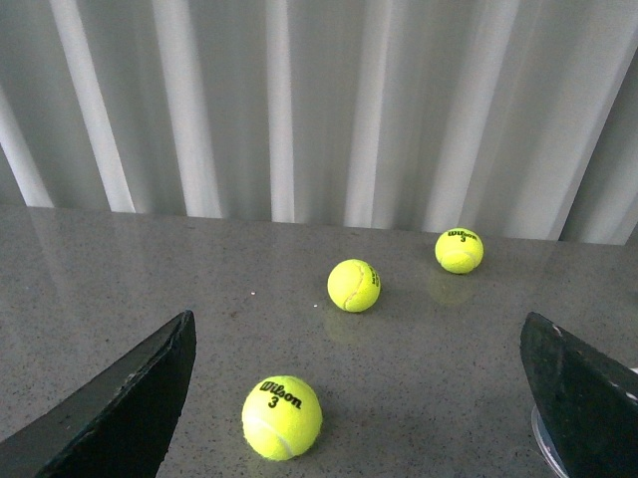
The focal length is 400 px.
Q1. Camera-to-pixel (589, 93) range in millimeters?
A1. The depth is 583 mm.

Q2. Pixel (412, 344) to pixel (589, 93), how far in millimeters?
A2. 462 mm

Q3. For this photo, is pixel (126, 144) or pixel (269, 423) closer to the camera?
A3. Pixel (269, 423) is the nearer one.

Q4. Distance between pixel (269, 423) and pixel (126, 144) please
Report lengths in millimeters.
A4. approx 532 mm

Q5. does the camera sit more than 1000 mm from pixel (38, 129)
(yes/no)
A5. no

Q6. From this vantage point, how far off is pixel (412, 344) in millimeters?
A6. Pixel (412, 344) sits about 475 mm away.

